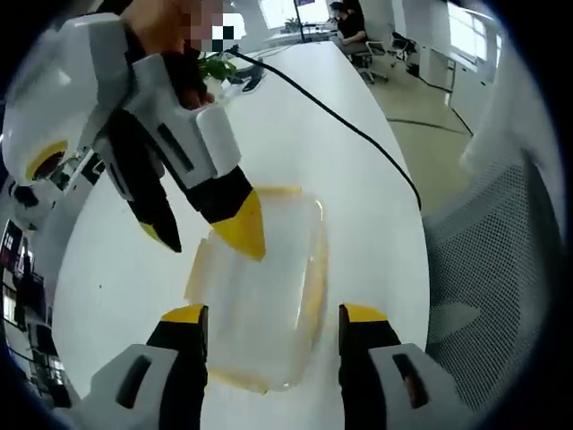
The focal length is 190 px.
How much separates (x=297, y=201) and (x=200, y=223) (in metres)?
0.157

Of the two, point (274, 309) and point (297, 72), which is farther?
point (297, 72)

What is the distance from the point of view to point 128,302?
9.45 inches

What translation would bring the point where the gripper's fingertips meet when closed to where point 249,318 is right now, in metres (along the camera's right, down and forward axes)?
(-0.035, 0.067, 0.073)

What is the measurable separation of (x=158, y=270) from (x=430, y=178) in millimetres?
1458

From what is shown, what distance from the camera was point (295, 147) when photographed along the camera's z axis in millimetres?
326

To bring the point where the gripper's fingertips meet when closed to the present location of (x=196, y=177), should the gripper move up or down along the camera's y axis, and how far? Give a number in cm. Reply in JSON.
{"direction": "up", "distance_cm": 6.7}

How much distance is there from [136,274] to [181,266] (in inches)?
4.90

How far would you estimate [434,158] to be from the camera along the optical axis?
1048 millimetres

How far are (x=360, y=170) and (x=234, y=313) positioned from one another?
0.266 metres

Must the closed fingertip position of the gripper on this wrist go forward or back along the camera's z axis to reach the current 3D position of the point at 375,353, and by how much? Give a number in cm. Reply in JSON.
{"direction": "back", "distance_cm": 6.8}

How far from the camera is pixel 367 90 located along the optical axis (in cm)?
40.3

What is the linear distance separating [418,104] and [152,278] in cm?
246.5

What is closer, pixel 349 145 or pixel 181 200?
pixel 349 145

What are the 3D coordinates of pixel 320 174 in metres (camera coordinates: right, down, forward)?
(0.060, -0.065, 0.281)

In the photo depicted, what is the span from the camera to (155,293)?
9.43 inches

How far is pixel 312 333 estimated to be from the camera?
0.572 feet

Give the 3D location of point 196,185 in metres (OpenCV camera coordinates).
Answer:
(-0.038, -0.014, 0.079)

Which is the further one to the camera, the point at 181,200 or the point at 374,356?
the point at 181,200

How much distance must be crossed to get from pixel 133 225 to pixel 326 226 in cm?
41.0

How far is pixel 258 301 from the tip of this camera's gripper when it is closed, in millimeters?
98

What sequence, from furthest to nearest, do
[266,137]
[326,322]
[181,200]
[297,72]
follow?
[297,72] > [266,137] > [181,200] > [326,322]

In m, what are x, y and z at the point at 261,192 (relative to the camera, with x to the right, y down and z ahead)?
(-0.031, -0.038, 0.290)

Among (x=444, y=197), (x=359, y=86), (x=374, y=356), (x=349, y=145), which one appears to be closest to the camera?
(x=374, y=356)

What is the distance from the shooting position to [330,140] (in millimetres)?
318

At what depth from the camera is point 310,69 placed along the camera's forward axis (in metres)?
0.569

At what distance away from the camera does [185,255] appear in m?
0.262
